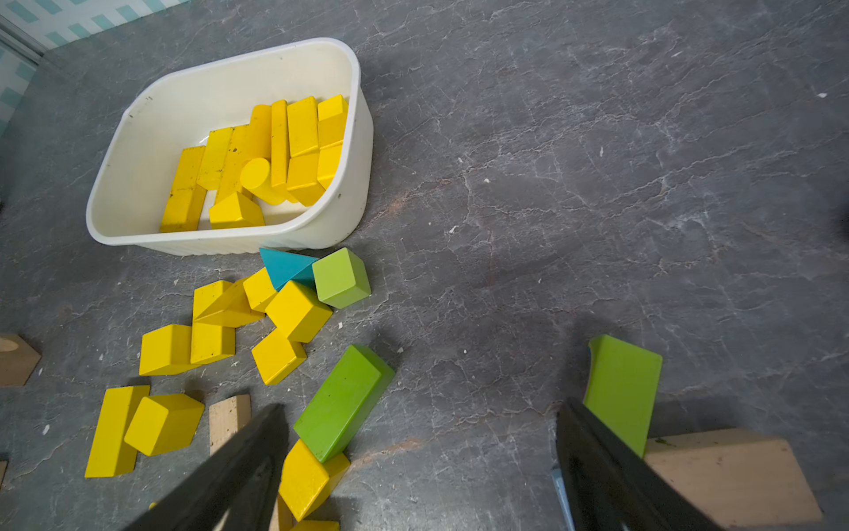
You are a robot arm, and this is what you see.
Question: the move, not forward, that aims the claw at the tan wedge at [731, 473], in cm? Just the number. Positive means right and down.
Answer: (14.2, 5.5)

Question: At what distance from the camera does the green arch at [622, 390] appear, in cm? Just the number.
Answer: 15.4

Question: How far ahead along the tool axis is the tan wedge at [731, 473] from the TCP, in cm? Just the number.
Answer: 1.9

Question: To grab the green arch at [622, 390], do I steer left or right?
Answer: right

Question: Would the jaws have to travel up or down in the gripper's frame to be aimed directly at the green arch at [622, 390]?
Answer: down

